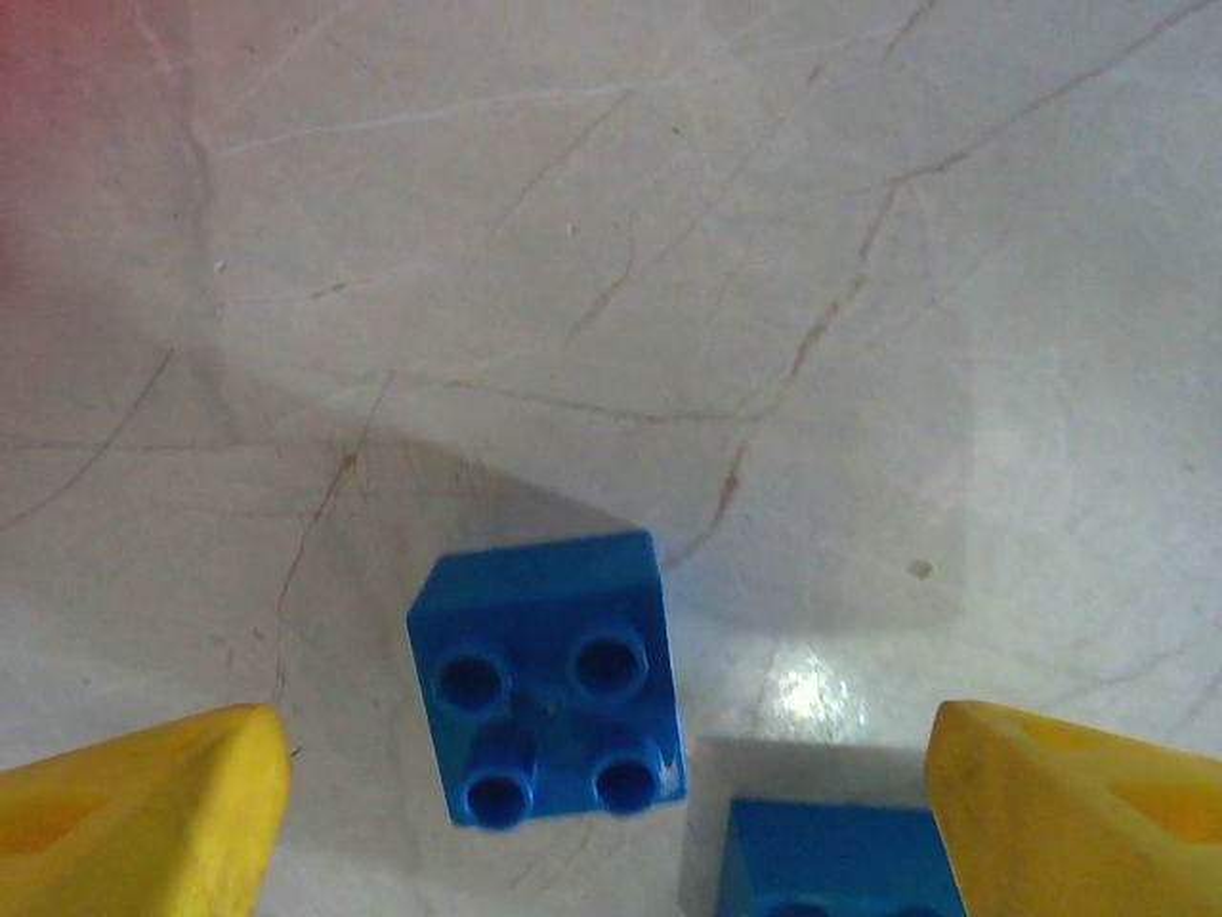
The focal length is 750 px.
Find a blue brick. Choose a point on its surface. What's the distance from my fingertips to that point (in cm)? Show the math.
Where the fingertips would meet: at (606, 744), depth ≈ 9.3 cm
Blue brick: at (547, 679), depth ≈ 9.1 cm
Ahead = object depth - fingertip depth = 9.1 - 9.3 = -0.2 cm
Right of the fingertips ≈ -0.7 cm
Down from the fingertips ≈ -0.9 cm
Straight-line distance = √(ahead² + right² + down²) = √((-0.2)² + (-0.7)² + (-0.9)²) = 1.2 cm
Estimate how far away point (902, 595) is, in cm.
11.1
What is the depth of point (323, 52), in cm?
9.3
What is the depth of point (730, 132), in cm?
9.6
